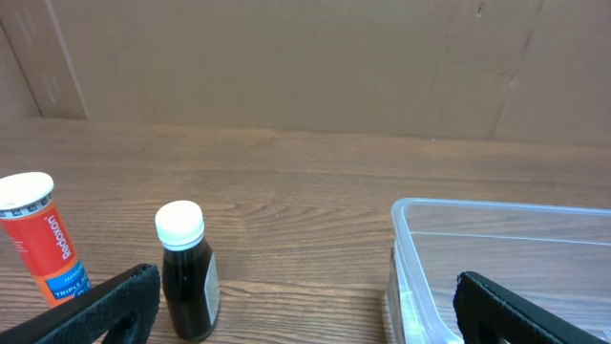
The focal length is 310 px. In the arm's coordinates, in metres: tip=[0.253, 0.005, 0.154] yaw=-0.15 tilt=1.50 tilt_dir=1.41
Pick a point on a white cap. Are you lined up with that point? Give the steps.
White cap: pixel (26, 191)
Spot straight below the gripper: below the image
Gap right in the image ≈ -0.165 m
Gap up in the image ≈ 0.088 m
Image right, in the arm's axes = (cos(yaw), sin(yaw)) = (cos(-0.15), sin(-0.15)) = (0.989, -0.149)
Image up, in the arm's axes = (-sin(yaw), cos(yaw)) = (0.149, 0.989)
Move = gap right × image right + gap up × image up = -0.165 × (0.989, -0.149) + 0.088 × (0.149, 0.989) = (-0.150, 0.112) m
Goal = tip + move = (0.253, 0.005) + (-0.150, 0.112) = (0.103, 0.117) m
Distance to move = √((-0.150)² + 0.112²) = 0.187 m
Lined up (within 0.02 m)? 0.187 ≥ 0.02, so no
